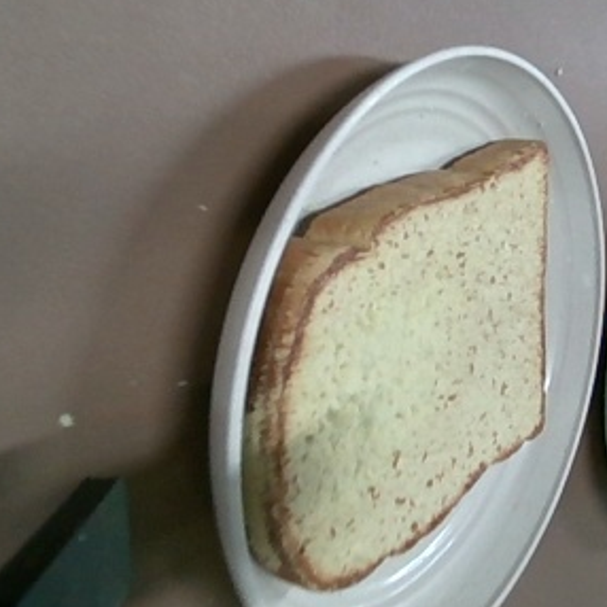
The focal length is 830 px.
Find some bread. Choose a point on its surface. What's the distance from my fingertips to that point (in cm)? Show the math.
Where the fingertips would meet: pixel (373, 494), depth: about 16.4 cm
Bread: pixel (397, 385), depth: about 23.7 cm
Forward = object depth - fingertip depth = 23.7 - 16.4 = 7.3 cm
Right of the fingertips: about 0.2 cm
Down from the fingertips: about -0.4 cm
Straight-line distance = sqrt(forward^2 + right^2 + down^2) = sqrt(7.3^2 + 0.2^2 + (-0.4)^2) = 7.3 cm
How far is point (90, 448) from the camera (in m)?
0.19
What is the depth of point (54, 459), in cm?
18.0
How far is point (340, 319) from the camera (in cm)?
21.4
